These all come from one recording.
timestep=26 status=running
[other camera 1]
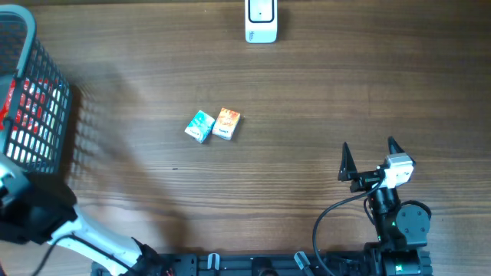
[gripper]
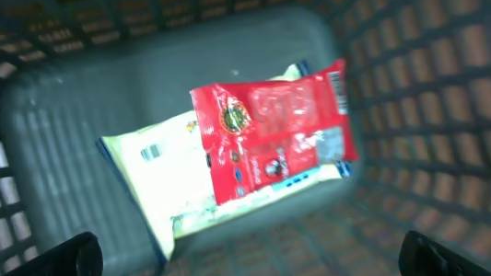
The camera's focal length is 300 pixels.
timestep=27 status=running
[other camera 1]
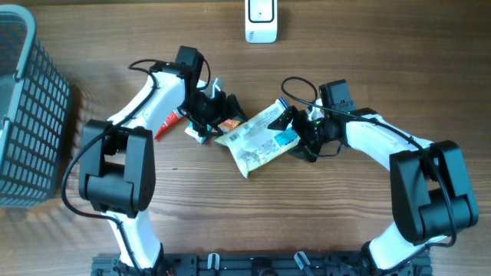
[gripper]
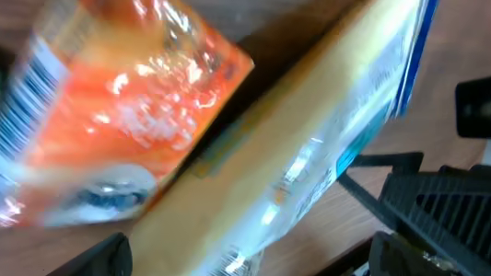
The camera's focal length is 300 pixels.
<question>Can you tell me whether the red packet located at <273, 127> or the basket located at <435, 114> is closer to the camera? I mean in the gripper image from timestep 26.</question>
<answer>basket</answer>
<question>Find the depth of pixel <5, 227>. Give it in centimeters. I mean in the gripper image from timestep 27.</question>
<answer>11.2</answer>
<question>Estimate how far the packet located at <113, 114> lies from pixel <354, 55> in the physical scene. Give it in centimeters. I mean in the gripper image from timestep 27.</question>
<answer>10.4</answer>
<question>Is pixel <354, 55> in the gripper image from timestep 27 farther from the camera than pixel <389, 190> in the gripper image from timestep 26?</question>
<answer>no</answer>
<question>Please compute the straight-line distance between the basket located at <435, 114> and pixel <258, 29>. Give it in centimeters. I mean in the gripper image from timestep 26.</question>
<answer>19.9</answer>
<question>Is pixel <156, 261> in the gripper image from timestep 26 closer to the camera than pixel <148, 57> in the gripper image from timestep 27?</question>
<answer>no</answer>
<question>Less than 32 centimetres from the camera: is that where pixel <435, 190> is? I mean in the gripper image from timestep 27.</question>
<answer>yes</answer>
